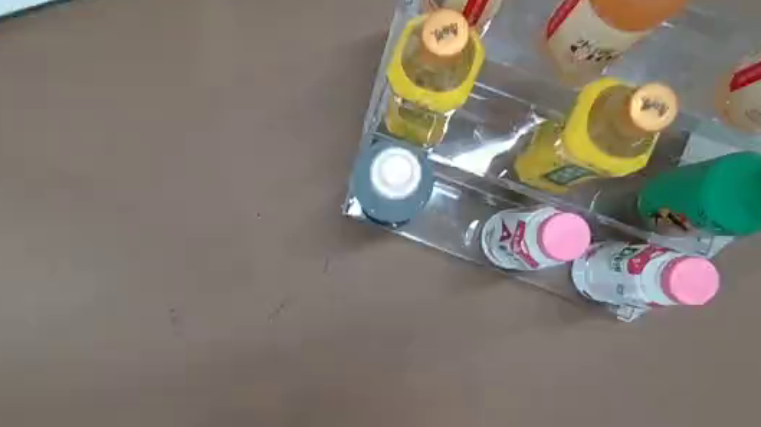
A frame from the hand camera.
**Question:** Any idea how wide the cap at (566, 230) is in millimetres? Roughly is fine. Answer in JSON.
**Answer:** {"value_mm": 42}

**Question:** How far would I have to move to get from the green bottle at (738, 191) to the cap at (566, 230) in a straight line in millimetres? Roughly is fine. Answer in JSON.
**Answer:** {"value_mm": 123}

